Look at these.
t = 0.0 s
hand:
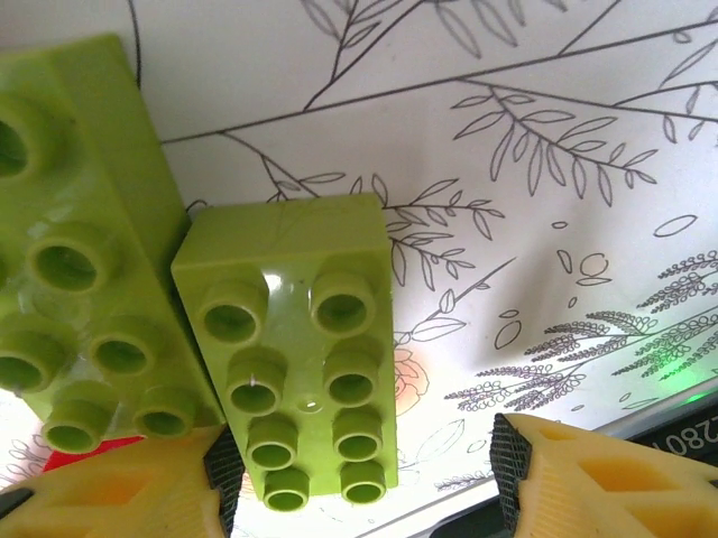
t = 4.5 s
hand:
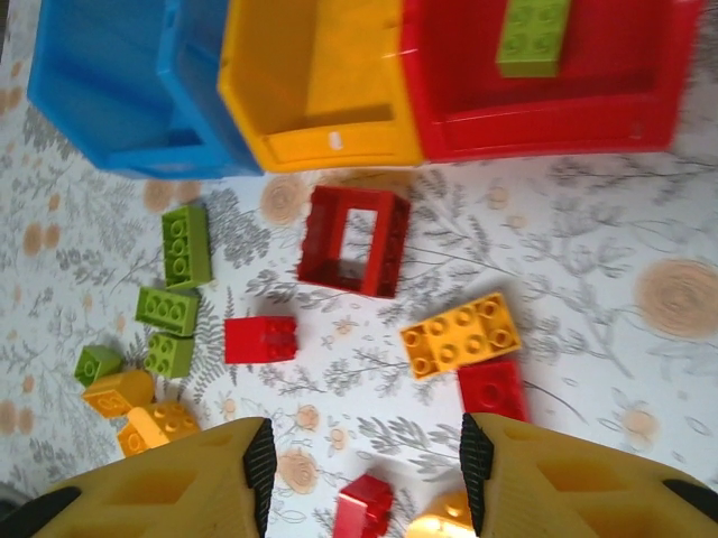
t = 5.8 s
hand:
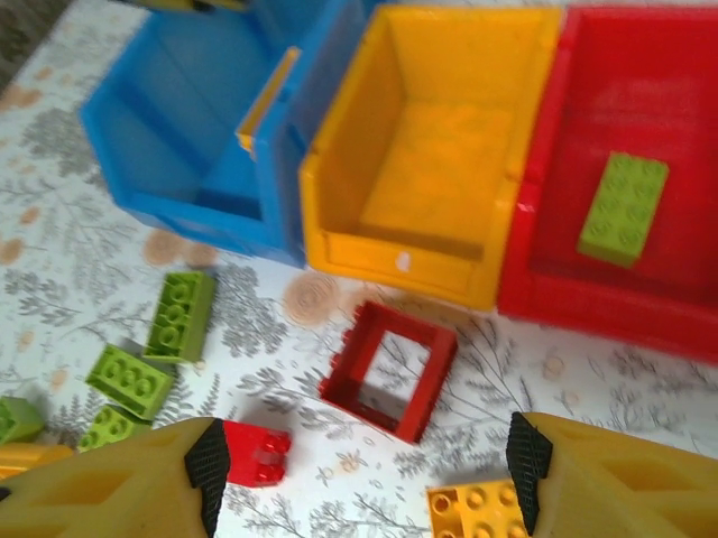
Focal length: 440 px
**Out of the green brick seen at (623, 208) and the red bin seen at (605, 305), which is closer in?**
The red bin is in front.

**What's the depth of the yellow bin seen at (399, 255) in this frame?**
Maybe 25.6 cm.

